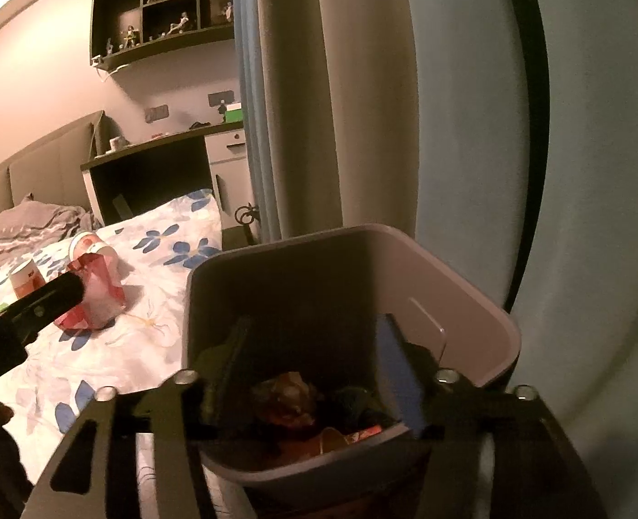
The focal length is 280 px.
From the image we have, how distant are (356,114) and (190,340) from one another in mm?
282

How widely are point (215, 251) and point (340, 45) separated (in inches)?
12.93

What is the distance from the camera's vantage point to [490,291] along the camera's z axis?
19.8cm

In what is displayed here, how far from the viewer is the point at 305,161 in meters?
0.405

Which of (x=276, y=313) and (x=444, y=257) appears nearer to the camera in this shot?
(x=444, y=257)

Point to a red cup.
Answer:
(339,439)

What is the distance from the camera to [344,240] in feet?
1.079

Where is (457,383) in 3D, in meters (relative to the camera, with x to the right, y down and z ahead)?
(0.041, 0.037, 0.071)

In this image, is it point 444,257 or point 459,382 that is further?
point 444,257

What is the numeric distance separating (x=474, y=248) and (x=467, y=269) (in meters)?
0.022

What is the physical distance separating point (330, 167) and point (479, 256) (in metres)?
0.266

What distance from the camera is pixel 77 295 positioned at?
11.2 centimetres

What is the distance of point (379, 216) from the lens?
33.6 centimetres

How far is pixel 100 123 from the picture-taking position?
1.243m

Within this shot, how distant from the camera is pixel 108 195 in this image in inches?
49.16

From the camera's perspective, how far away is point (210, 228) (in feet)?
1.524

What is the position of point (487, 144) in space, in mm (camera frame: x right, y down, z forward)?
(120, -81, 161)

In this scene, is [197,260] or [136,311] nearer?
[136,311]

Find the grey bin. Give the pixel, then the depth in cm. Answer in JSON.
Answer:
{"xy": [474, 307], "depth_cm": 20.4}
